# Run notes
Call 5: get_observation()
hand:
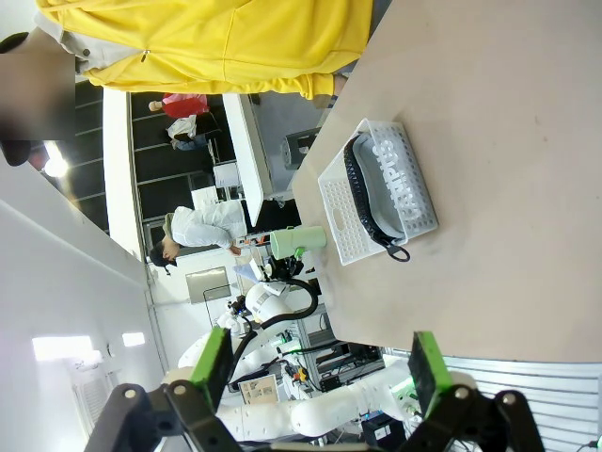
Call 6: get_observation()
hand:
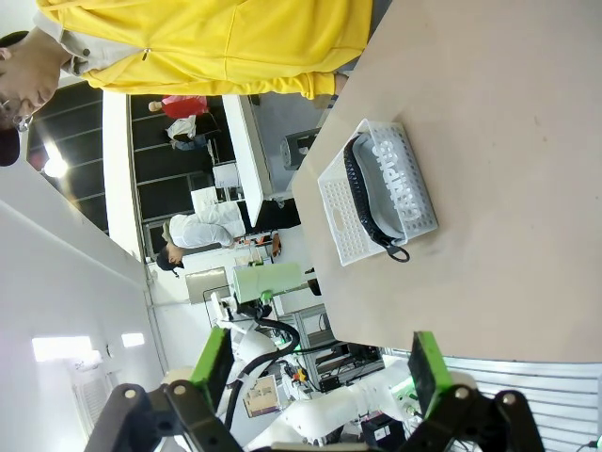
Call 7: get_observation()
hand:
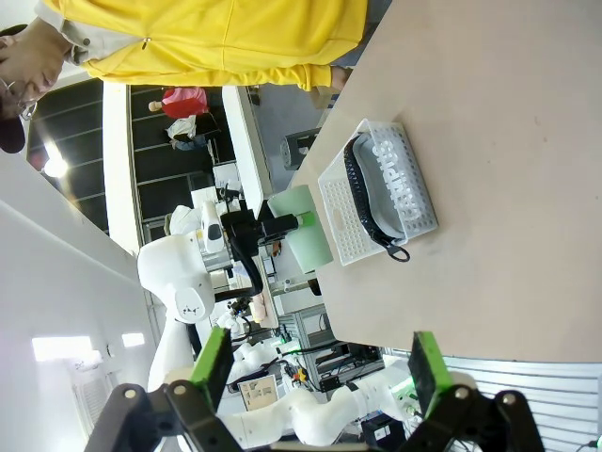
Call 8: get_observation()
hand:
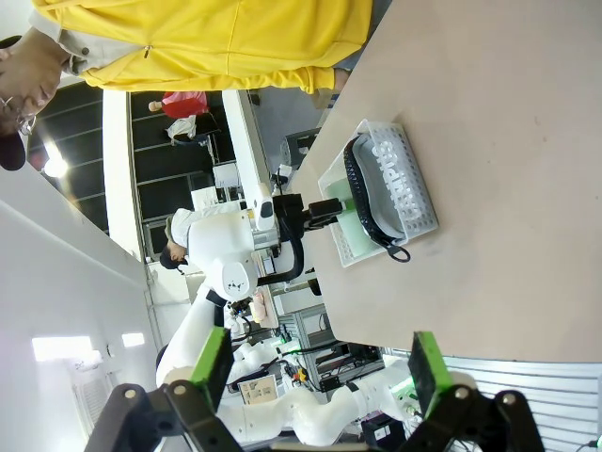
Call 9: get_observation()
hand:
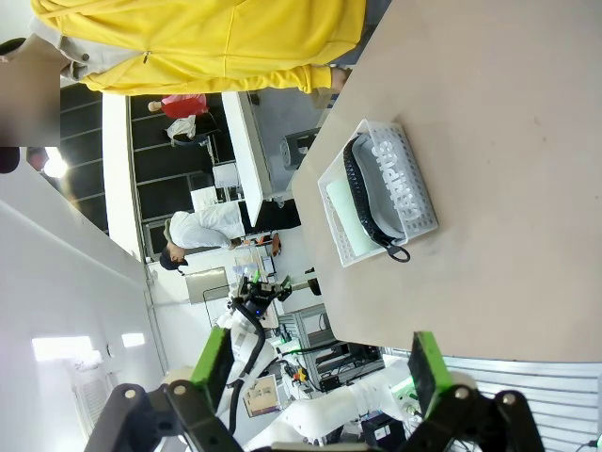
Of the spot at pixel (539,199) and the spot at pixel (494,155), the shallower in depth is the spot at pixel (539,199).
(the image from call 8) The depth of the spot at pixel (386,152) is 492 millimeters.
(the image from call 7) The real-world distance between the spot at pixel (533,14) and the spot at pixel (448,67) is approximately 168 millimeters.
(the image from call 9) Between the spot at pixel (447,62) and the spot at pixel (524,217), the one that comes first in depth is the spot at pixel (524,217).
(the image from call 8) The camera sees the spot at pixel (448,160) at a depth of 459 millimeters.
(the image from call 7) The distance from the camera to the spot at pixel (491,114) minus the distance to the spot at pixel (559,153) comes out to 77 millimeters.
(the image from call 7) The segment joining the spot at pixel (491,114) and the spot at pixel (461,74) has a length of 76 millimeters.
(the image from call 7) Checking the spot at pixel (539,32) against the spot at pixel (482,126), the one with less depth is the spot at pixel (539,32).
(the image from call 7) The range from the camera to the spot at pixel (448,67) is 408 millimeters.
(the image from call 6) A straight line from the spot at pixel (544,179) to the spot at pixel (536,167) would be 17 millimeters long.
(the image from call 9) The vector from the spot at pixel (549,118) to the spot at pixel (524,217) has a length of 125 millimeters.
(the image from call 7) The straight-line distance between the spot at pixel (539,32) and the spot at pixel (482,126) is 154 millimeters.
